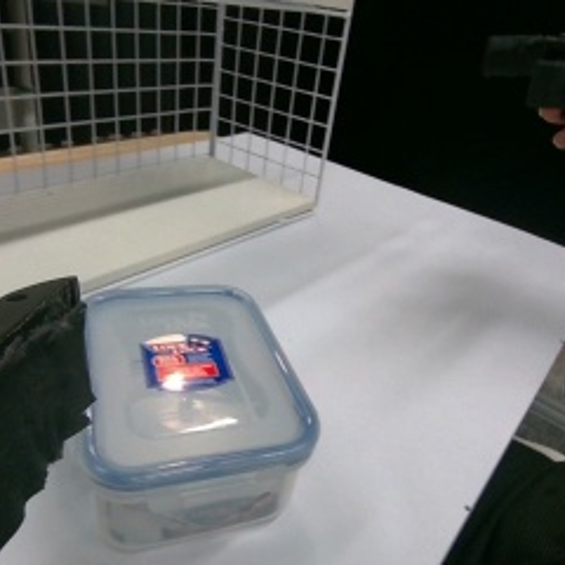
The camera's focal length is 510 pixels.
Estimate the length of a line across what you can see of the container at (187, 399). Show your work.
True size ≈ 11.8 cm
Opposite edges: (191, 288), (203, 532)
Size in pixels = √((203 - 191)² + (532 - 288)²) = 244 px
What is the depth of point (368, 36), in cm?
96.4
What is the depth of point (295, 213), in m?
0.507
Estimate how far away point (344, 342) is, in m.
0.343
